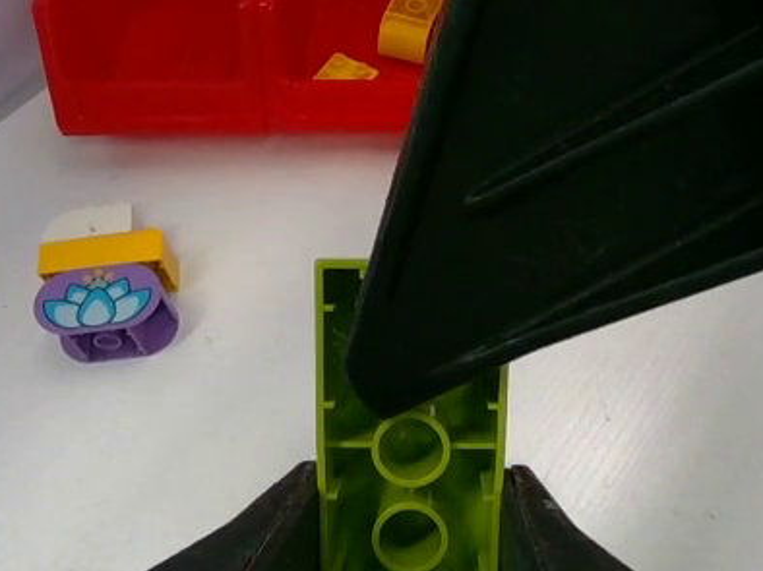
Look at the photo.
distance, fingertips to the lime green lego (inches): 1
